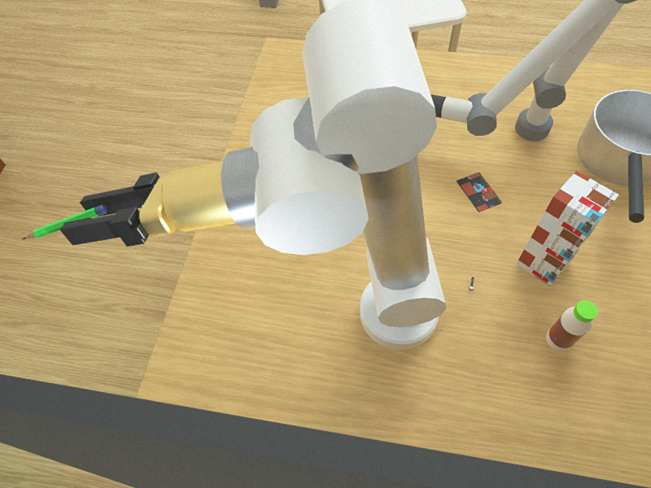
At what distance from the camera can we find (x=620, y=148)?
0.958 metres

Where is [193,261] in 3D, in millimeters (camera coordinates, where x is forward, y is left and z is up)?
(978, 249, -33)

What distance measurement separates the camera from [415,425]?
0.806m

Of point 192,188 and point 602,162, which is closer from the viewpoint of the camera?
point 192,188

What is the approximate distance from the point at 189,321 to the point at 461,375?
1.552ft

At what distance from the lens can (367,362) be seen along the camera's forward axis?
86.2 cm

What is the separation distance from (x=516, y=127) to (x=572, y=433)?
62.1 cm

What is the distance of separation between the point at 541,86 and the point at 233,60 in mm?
1612

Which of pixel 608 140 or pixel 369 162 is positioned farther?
pixel 608 140

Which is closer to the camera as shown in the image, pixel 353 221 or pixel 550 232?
pixel 353 221

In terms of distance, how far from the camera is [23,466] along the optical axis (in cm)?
143.8

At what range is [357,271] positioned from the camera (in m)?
0.952

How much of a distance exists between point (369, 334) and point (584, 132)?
23.99 inches

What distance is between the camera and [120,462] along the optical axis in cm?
51.2

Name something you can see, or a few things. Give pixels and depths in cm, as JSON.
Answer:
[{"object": "card", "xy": [478, 192], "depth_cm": 103.2}, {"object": "bottle", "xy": [571, 326], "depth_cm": 78.7}, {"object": "pencil", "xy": [60, 224], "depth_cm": 57.1}, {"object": "box", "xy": [565, 227], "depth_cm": 79.5}]

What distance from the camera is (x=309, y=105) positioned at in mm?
453

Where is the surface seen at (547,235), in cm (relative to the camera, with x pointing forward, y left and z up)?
(83.7, -35.7, 1.4)

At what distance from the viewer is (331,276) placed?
0.948 m
